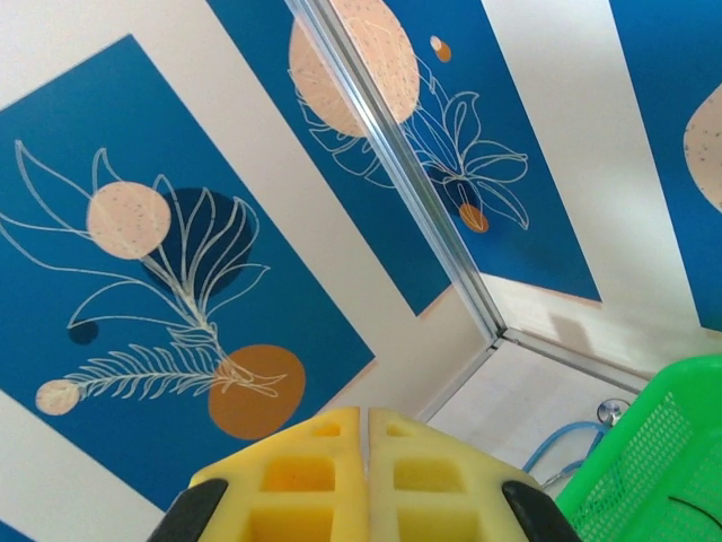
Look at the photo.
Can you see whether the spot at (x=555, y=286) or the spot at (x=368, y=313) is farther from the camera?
spot at (x=368, y=313)
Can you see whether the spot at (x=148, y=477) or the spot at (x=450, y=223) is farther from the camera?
spot at (x=450, y=223)
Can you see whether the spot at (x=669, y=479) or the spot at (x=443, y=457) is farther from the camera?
spot at (x=669, y=479)
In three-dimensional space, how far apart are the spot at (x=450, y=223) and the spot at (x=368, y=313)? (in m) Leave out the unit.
0.218
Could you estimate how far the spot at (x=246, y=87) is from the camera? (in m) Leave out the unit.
0.630
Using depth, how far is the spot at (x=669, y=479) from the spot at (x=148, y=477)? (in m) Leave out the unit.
0.699
